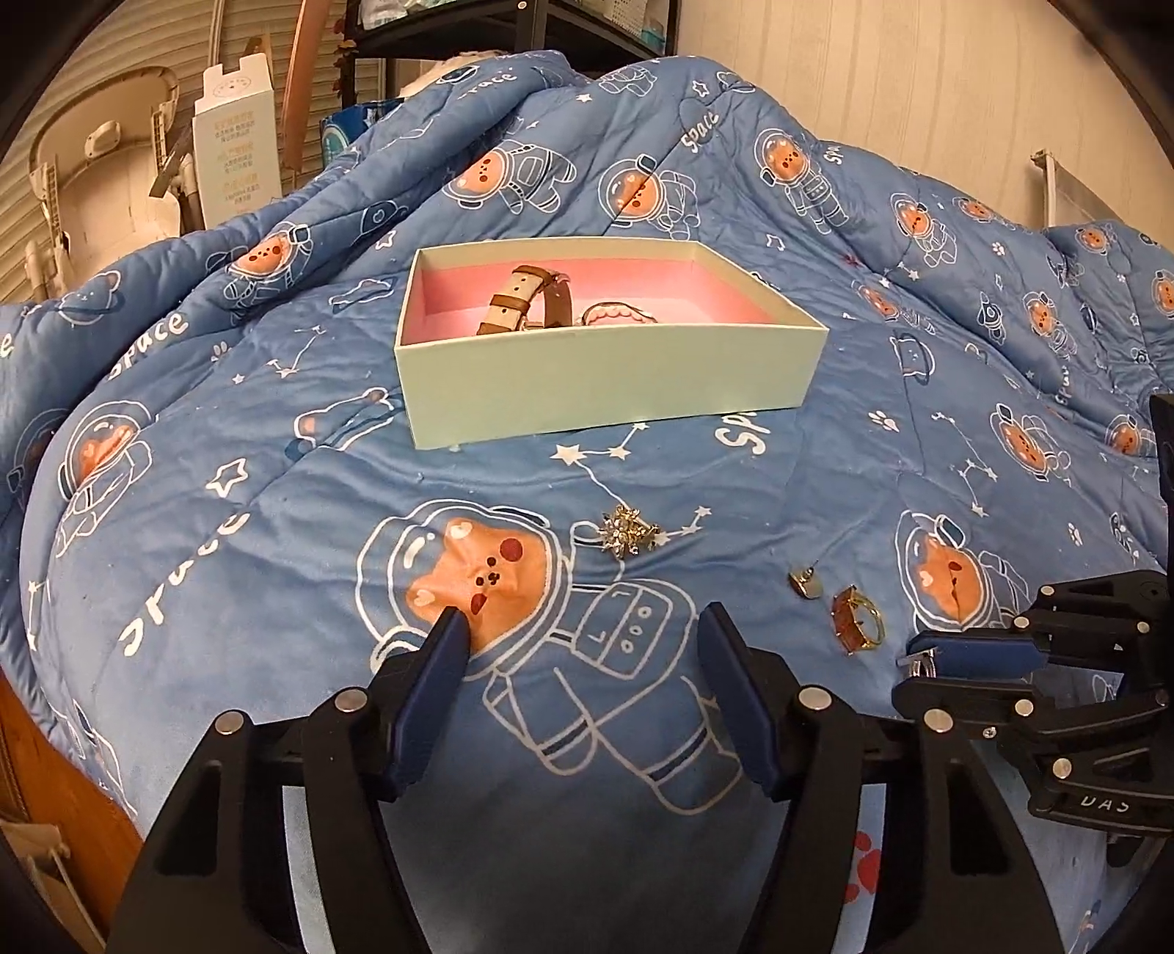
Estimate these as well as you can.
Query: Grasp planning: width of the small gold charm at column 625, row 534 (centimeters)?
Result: 1.9 centimeters.
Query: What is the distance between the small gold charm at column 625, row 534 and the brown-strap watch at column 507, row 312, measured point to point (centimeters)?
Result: 10.4 centimeters.
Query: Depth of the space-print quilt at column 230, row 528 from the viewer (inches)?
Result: 5.1 inches.
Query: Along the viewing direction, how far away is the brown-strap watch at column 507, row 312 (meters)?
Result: 0.176 meters.
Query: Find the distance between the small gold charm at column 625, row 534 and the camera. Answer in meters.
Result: 0.149 meters.
